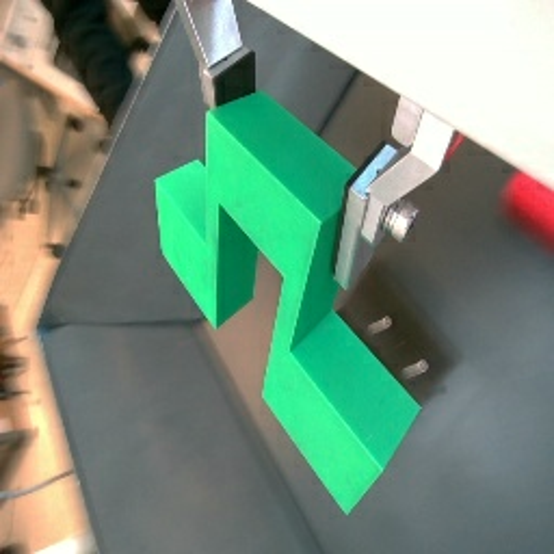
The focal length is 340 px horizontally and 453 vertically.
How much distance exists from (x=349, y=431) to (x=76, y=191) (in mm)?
2178

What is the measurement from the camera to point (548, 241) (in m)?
0.307

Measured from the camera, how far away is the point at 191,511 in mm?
403

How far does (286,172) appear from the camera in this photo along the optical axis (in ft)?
0.398

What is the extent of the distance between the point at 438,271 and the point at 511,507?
0.585ft

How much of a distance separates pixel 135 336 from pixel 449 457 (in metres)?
0.426

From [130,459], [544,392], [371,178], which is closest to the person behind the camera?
[371,178]

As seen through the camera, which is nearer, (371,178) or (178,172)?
(371,178)

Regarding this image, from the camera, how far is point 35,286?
2.059m

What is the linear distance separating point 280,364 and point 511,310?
289 mm

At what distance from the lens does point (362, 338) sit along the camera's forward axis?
38.9 centimetres

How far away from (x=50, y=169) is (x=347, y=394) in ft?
7.732

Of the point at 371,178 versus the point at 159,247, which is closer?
the point at 371,178

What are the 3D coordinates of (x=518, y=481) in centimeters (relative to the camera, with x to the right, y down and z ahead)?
(22.9, 14.3, 31.0)

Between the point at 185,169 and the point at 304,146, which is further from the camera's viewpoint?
the point at 185,169

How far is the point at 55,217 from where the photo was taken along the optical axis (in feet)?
6.661

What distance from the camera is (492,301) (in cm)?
33.6

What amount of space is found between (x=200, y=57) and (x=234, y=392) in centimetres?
39.5

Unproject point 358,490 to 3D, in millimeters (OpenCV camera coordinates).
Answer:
(35, 65, 136)

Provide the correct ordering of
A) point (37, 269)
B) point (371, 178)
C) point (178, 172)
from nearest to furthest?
point (371, 178), point (178, 172), point (37, 269)

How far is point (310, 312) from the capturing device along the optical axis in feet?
0.463

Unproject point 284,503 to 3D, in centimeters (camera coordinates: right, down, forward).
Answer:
(1.7, 21.1, 41.8)

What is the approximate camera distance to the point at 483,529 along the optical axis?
319 mm
